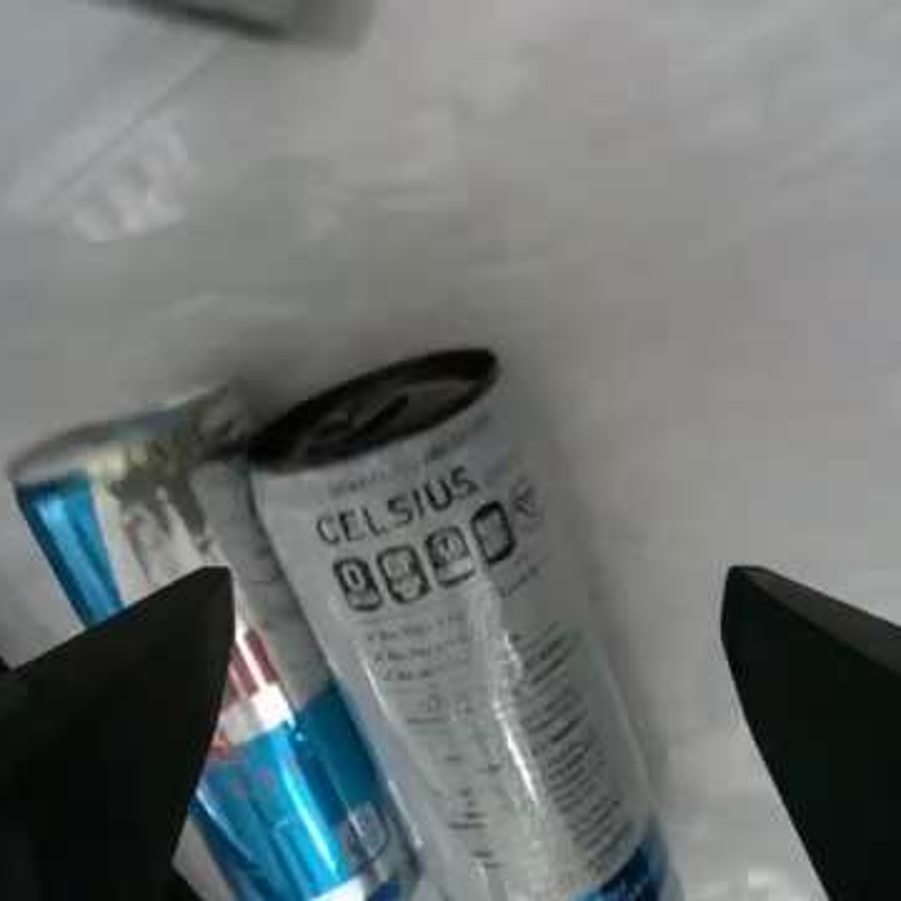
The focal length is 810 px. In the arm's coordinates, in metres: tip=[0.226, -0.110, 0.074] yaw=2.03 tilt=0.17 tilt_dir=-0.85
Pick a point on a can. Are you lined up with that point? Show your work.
Can: pixel (406, 511)
Spot straight below the gripper: (486, 493)
Error right in the image ≈ -0.013 m
Error up in the image ≈ -0.002 m
Image right, in the arm's axes = (cos(yaw), sin(yaw)) = (cos(2.03), sin(2.03)) = (-0.443, 0.896)
Image up, in the arm's axes = (-sin(yaw), cos(yaw)) = (-0.896, -0.443)
Move = error right × image right + error up × image up = -0.013 × (-0.443, 0.896) + (-0.002) × (-0.896, -0.443) = (0.008, -0.011) m
Goal = tip + move = (0.226, -0.110) + (0.008, -0.011) = (0.234, -0.121) m
Length of the move = √(0.008² + (-0.011)²) = 0.014 m
Lined up (within 0.02 m)? 0.014 < 0.02, so yes
